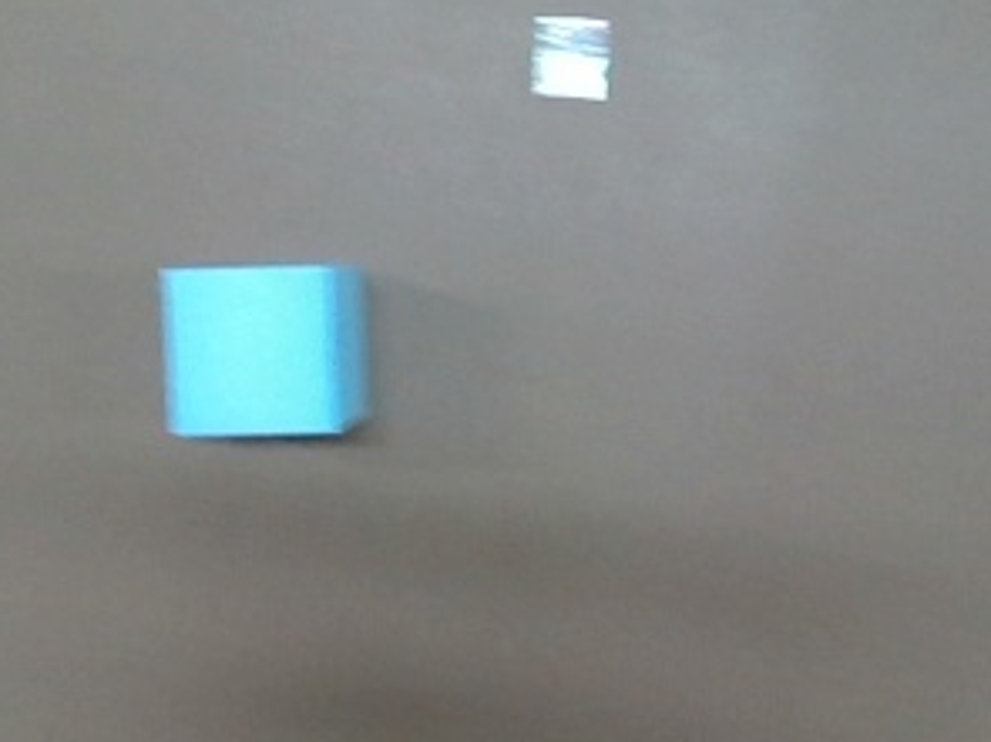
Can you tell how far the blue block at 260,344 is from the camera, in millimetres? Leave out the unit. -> 464
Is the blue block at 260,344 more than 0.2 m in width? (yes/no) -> no
